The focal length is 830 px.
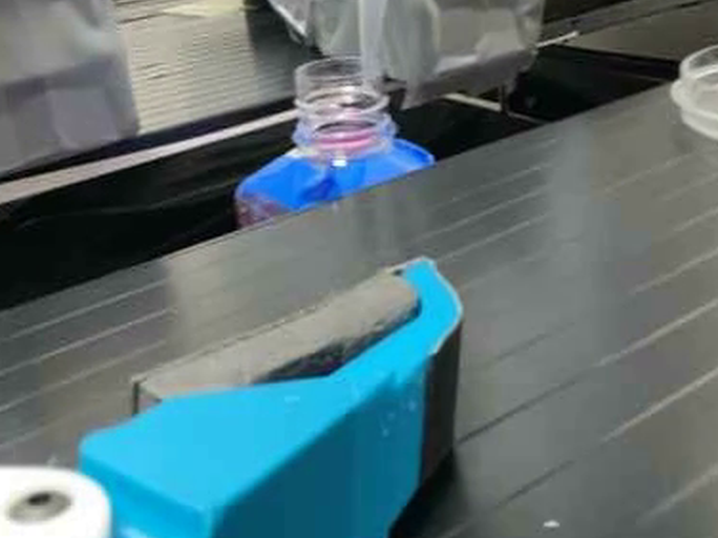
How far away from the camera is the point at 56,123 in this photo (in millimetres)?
337

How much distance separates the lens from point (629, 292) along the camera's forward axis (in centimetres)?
21.1

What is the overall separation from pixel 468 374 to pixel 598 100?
0.638 m

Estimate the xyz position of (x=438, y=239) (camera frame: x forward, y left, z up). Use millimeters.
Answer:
(249, -24, 9)

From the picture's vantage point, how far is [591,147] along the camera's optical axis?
0.305m

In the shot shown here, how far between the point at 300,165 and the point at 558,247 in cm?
11.7

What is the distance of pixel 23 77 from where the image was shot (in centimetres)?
32.3

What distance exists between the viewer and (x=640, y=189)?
0.877ft

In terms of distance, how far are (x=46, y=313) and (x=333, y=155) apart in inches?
4.88

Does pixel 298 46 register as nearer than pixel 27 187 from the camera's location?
No

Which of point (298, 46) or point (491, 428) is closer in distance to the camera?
point (491, 428)

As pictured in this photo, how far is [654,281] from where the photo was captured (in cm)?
21.4

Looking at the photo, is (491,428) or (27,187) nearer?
(491,428)

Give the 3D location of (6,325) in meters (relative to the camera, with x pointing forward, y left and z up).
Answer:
(0.224, 0.094, -0.015)

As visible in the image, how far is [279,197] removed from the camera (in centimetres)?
31.7

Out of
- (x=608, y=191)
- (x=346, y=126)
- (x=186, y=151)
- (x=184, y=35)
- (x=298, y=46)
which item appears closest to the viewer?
(x=608, y=191)

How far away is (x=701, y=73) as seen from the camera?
1.118 ft

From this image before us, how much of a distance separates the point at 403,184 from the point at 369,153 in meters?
0.027

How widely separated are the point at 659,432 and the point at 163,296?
13.2 centimetres

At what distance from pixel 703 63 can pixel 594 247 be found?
0.507 feet

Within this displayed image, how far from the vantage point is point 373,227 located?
260 mm

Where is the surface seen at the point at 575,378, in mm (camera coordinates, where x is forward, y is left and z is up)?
(181, -46, -23)

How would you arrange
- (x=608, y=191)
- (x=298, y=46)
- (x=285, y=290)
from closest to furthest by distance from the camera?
(x=285, y=290) < (x=608, y=191) < (x=298, y=46)
